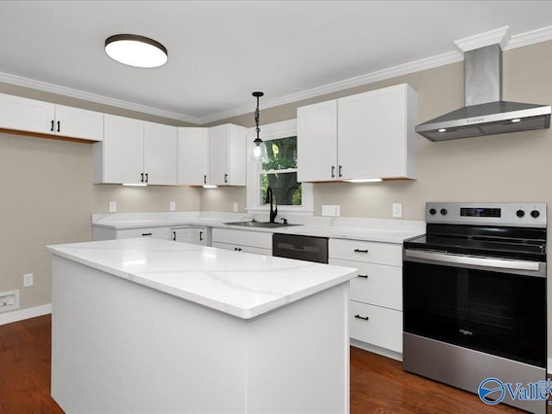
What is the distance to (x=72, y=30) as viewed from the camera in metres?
2.43

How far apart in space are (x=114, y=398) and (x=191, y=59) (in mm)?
2569

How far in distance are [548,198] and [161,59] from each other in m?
2.97

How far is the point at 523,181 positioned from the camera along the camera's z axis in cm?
254

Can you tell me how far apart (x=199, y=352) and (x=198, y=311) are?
135 millimetres

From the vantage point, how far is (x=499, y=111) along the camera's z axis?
7.47 feet

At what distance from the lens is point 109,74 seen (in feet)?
10.8

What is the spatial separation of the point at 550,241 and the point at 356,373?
5.43 ft

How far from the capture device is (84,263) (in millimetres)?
1635

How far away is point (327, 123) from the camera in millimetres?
3236

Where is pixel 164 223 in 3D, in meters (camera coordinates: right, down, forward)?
(-1.32, 0.19, 4.06)

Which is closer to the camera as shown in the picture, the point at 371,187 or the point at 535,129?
the point at 535,129

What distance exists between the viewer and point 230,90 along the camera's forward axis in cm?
381

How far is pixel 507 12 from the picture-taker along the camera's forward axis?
2.25m

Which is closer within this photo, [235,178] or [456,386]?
[456,386]

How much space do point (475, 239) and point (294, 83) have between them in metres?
2.19

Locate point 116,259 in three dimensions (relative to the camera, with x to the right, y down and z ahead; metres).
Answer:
(-0.76, 0.25, 1.61)

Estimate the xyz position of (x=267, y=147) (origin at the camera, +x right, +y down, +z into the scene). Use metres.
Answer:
(-0.10, -0.74, 4.26)

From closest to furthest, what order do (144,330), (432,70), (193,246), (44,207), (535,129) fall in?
(144,330) < (193,246) < (535,129) < (432,70) < (44,207)

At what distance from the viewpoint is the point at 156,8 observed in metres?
2.16

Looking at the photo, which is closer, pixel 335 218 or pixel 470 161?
pixel 470 161

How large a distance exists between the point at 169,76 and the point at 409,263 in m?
2.75

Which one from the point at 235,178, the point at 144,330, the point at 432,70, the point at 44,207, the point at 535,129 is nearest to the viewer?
the point at 144,330
